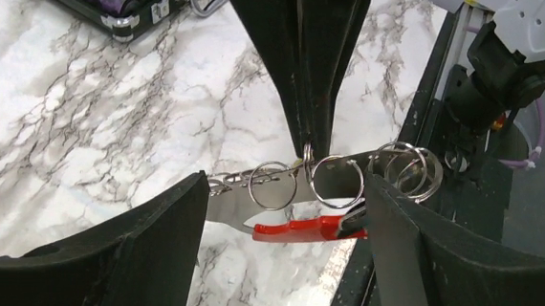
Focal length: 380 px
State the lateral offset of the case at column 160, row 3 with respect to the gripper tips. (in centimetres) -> 15.7 to the left
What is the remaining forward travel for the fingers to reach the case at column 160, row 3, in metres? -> 0.312
